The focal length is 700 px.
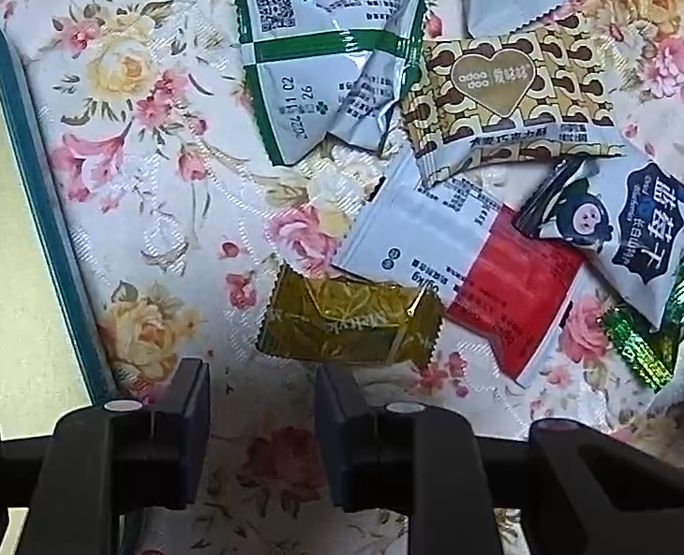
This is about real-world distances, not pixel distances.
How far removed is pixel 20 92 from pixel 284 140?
84 mm

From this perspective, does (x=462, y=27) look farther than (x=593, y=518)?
Yes

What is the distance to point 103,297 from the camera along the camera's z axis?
208 millimetres

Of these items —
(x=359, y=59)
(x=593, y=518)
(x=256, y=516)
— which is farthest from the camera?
(x=256, y=516)

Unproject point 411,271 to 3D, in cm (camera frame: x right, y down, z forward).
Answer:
(2.1, -0.2, 20.7)

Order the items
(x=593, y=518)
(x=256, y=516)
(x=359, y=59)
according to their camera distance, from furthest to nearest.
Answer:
(x=256, y=516) > (x=359, y=59) > (x=593, y=518)

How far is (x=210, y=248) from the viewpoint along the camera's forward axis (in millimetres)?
213

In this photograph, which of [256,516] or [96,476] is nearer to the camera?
[96,476]

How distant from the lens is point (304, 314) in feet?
0.65

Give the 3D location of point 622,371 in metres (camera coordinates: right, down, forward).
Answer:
(0.096, 0.033, 0.224)

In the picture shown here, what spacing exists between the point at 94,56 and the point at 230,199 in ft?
0.22

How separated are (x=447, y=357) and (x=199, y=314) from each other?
0.259 ft

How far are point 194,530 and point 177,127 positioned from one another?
129 millimetres

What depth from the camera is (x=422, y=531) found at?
7.4cm

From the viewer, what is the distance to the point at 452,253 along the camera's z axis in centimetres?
21.0

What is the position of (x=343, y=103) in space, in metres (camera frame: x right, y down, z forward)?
(0.001, -0.049, 0.195)

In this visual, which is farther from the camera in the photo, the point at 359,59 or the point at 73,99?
the point at 73,99

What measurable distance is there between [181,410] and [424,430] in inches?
1.54

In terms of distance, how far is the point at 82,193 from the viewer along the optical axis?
209 millimetres

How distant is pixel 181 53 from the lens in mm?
214

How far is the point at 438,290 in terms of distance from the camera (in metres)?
0.21

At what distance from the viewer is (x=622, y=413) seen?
8.79 inches

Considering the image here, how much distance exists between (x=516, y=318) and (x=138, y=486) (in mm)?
139
